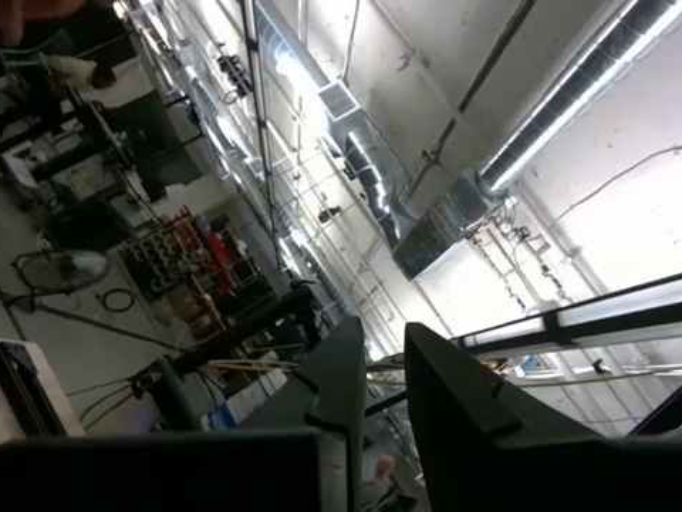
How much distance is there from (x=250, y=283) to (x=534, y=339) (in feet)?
10.59

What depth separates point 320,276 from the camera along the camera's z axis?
17.831 ft

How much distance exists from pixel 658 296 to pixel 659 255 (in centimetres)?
87.3

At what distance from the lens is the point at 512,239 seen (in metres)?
3.17

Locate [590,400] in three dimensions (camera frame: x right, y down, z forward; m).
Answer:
(1.857, 1.074, 3.364)

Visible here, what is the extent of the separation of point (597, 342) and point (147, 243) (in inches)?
159.32

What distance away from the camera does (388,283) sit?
515.4cm

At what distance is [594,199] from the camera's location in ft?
8.20

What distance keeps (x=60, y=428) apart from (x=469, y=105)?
2.78m

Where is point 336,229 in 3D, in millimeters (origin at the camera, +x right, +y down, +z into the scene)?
(-56, -307, 5412)

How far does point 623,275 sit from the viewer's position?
8.408 ft

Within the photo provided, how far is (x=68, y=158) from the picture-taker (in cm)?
379.4

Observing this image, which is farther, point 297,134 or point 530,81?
point 297,134

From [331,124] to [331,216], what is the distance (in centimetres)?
162.6

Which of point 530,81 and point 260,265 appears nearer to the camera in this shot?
point 530,81

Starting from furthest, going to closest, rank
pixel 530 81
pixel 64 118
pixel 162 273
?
pixel 162 273, pixel 64 118, pixel 530 81

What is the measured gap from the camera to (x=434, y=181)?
366.1cm

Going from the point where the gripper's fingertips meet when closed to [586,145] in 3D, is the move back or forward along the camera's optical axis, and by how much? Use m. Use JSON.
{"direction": "forward", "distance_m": 2.278}

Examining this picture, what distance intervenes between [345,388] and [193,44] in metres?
5.76

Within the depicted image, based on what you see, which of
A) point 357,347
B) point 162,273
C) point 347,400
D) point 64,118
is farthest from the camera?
point 162,273

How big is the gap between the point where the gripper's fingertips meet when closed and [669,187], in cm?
253.8

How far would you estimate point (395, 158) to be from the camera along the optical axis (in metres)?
3.94

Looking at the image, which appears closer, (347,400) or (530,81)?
(347,400)

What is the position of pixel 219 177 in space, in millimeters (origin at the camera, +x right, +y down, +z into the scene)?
(-1335, -867, 5091)

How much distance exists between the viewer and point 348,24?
3.48 metres

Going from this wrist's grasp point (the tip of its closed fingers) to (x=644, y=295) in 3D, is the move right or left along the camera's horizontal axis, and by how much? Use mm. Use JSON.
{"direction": "right", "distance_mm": 1120}

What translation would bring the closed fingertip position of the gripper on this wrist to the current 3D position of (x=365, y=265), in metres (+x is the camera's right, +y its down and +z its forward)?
(0.283, 0.089, 5.318)
